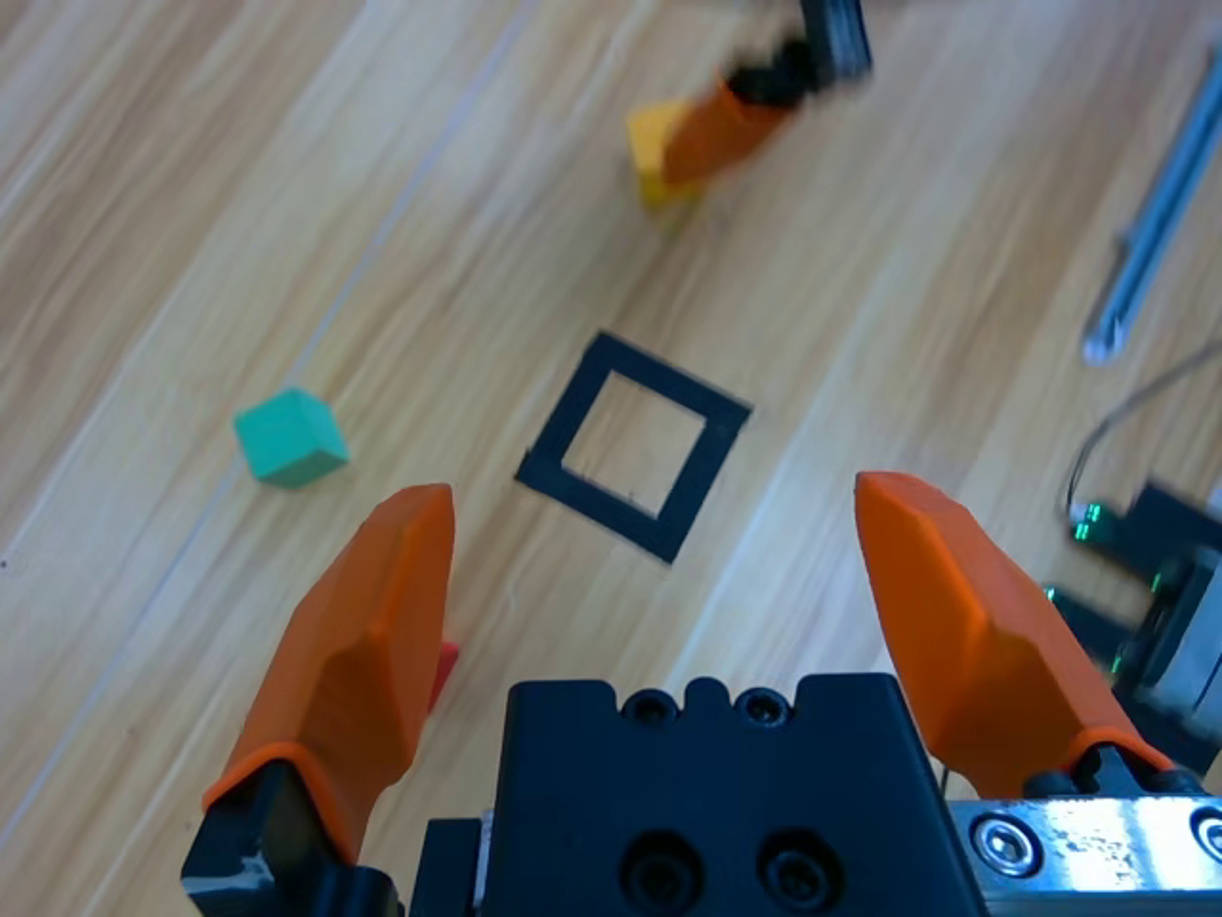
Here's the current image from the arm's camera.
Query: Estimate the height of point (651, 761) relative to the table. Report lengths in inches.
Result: 13.6 in.
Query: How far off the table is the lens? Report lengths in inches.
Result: 16.6 in.
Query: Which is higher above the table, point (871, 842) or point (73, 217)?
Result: Point (871, 842).
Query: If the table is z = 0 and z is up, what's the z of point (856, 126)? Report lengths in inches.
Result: 0.0 in.
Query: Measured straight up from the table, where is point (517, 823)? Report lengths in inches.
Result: 13.8 in.
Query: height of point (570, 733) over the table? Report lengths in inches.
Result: 13.5 in.
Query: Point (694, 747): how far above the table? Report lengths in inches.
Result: 13.5 in.
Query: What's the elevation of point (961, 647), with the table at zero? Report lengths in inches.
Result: 12.2 in.
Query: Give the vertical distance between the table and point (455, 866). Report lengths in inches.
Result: 13.6 in.
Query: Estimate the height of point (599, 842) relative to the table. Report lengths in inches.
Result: 13.8 in.
